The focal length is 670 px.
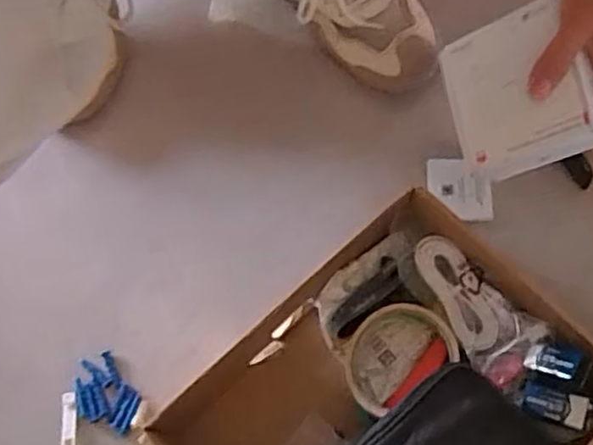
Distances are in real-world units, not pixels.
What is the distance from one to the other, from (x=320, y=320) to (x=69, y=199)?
257 mm

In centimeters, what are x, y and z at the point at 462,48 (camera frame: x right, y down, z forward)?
(13.7, -14.2, 54.9)

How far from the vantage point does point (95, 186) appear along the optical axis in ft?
2.09

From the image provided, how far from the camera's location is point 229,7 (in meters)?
0.68

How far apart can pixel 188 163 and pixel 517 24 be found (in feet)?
1.07

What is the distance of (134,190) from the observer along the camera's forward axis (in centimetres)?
64.3

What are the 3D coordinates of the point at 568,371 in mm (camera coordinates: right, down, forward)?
(202, 111, 485)

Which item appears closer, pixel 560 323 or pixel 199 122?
pixel 560 323

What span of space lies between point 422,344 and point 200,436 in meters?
0.19

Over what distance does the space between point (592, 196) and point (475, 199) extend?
12.2 centimetres

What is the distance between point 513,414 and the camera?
470 mm

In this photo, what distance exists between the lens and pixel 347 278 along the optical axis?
0.56m

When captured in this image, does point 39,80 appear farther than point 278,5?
No

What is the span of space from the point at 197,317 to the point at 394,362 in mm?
172

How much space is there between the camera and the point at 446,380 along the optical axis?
0.48 meters

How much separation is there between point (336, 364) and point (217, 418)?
10.5 centimetres

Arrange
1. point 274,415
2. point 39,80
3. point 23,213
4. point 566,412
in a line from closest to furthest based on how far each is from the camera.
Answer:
point 39,80 → point 566,412 → point 274,415 → point 23,213

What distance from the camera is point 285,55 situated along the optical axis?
0.71m

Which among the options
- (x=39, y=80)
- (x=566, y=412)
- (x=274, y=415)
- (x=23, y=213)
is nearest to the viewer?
(x=39, y=80)

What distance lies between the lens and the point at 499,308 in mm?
523

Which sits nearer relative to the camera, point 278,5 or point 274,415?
point 274,415

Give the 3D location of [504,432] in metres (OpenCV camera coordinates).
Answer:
(0.148, 0.150, 0.466)

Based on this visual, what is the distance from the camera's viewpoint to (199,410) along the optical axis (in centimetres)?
54.7
